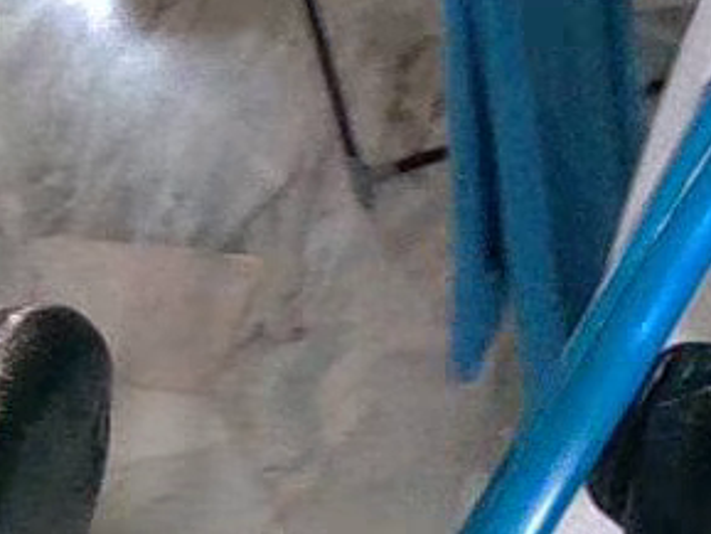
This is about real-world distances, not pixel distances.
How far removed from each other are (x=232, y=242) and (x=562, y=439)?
116.9 centimetres

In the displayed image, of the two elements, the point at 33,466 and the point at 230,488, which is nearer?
the point at 33,466

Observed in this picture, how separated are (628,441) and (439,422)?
3.068ft

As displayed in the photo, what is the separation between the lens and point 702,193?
0.292 ft

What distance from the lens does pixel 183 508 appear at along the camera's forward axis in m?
0.997

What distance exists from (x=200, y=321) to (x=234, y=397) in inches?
4.89

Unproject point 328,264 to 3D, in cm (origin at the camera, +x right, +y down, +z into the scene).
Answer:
(-3.3, -0.2, 118.7)

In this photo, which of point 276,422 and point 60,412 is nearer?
point 60,412

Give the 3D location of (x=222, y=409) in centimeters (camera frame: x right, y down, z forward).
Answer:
(-14.4, 15.5, 107.1)

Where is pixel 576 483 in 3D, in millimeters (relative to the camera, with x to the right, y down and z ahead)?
(19, 18, 85)

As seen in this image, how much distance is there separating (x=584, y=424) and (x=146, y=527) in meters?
0.966

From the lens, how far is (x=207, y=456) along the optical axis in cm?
103.6

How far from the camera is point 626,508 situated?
0.095 meters

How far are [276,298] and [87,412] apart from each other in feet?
3.528

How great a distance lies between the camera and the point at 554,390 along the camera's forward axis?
0.089m

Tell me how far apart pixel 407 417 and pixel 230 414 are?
0.629 feet

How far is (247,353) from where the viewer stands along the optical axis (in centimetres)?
111.8

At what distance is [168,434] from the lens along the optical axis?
1.060 m

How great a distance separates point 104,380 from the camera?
9.8cm

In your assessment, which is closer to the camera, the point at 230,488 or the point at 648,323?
the point at 648,323

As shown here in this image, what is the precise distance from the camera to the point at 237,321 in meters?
1.151
